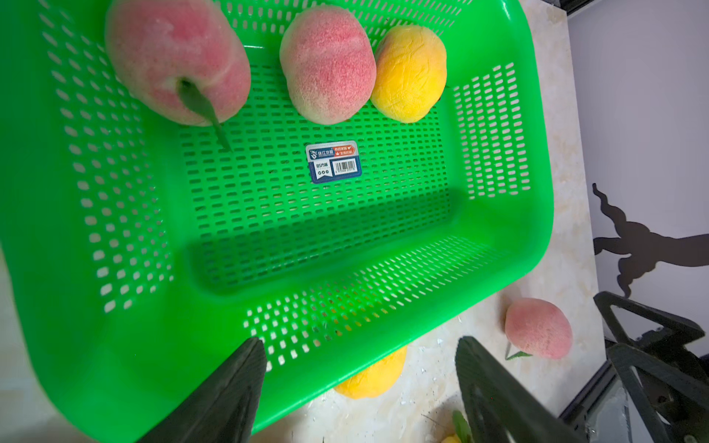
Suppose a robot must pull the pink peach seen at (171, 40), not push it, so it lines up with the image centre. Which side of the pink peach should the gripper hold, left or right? right
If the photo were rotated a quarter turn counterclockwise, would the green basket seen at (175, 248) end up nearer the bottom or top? bottom
